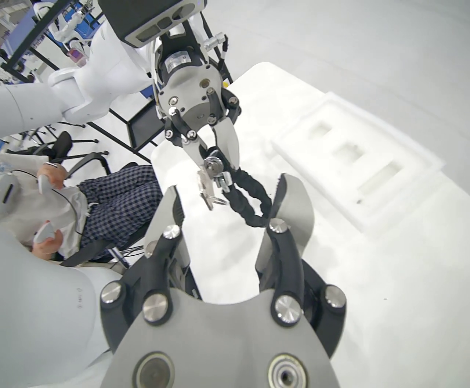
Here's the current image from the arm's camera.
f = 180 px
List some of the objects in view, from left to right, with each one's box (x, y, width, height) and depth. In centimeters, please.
- black office chair: [7, 131, 102, 33], 172.7 cm
- white foam tray: [272, 93, 172, 139], 36.0 cm

